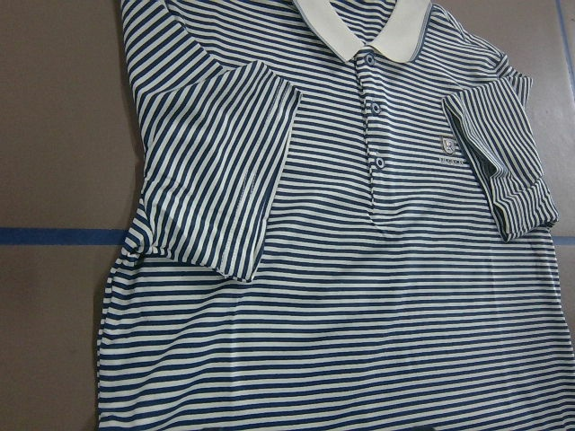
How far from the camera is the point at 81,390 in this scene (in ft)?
0.795

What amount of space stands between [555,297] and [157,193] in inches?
17.09

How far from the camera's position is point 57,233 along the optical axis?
0.252m

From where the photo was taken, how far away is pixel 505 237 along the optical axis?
435mm

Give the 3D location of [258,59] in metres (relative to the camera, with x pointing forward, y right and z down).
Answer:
(0.338, -0.024, -0.128)

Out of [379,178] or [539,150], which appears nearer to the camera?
[379,178]

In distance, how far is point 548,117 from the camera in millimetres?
522

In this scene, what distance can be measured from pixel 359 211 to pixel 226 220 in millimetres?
121

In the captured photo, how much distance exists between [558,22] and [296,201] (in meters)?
0.519

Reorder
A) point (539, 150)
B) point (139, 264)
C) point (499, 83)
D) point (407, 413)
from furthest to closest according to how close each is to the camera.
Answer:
point (539, 150) > point (499, 83) > point (407, 413) > point (139, 264)

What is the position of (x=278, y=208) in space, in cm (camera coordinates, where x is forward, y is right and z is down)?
(32.0, -0.7, -0.7)

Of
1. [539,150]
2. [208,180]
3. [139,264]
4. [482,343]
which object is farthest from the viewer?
[539,150]

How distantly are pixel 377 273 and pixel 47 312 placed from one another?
242 millimetres

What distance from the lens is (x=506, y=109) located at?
1.515 feet

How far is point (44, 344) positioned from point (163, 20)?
0.229 meters

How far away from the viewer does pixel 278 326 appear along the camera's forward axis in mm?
304

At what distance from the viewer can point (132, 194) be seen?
277mm

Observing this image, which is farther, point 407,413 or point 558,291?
point 558,291

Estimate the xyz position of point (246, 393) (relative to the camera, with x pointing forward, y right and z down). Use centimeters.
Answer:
(28.5, -2.8, 12.0)

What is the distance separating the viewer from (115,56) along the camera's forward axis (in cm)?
29.0

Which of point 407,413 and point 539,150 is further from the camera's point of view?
point 539,150

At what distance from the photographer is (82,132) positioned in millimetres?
270

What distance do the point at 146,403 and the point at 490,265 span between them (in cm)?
34.1
